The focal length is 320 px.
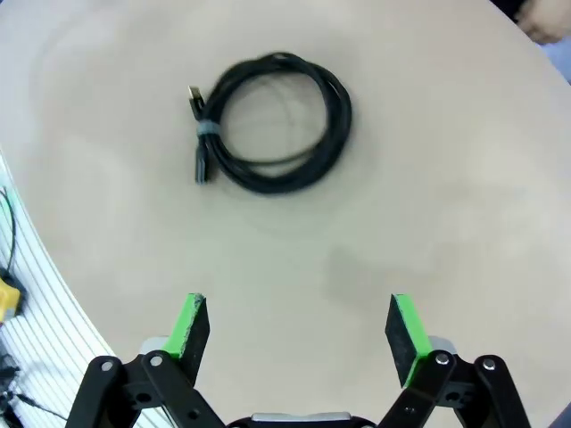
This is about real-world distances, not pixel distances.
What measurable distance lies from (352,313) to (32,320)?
0.607m

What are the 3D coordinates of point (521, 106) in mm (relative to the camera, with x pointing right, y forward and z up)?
(240, 255, 117)

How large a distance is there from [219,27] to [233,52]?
0.041 m

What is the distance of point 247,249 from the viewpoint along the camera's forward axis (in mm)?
281

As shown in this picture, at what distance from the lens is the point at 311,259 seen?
0.899 feet

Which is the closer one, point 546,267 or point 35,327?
point 546,267

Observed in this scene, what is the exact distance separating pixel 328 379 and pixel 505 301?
182 millimetres

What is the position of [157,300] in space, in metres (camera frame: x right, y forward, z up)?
(-0.125, 0.290, -0.077)

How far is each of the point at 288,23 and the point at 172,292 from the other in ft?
0.950

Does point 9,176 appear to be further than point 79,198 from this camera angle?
Yes

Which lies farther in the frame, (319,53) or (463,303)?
(319,53)

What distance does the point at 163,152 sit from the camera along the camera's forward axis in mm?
296

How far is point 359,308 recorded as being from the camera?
267mm

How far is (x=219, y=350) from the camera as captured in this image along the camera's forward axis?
280mm

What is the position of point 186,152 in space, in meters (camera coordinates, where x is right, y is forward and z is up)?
(-0.096, 0.293, 0.066)

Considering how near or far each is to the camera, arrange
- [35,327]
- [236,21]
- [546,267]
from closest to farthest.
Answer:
[546,267]
[236,21]
[35,327]

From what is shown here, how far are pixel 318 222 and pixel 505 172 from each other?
18.7 centimetres

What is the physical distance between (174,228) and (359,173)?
17.6cm

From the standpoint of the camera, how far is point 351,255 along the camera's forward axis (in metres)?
0.270

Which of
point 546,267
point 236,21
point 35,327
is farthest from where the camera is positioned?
point 35,327

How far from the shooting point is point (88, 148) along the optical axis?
0.309 metres

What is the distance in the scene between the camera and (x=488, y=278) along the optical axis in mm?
254

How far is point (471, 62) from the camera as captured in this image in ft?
0.862
